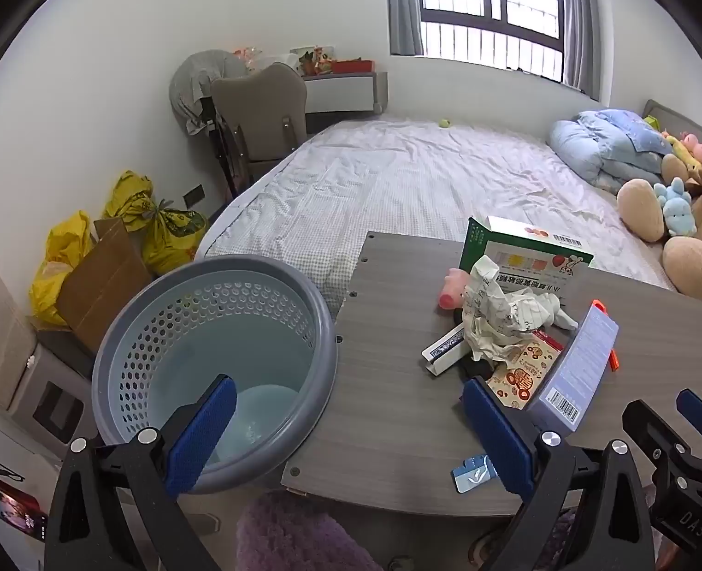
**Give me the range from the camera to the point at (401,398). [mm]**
Roughly 213 mm.

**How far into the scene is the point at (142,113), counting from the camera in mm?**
900 mm or so.

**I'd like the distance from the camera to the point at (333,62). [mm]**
Depth: 1219 mm.

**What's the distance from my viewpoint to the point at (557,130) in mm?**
Looks like 1044 mm.

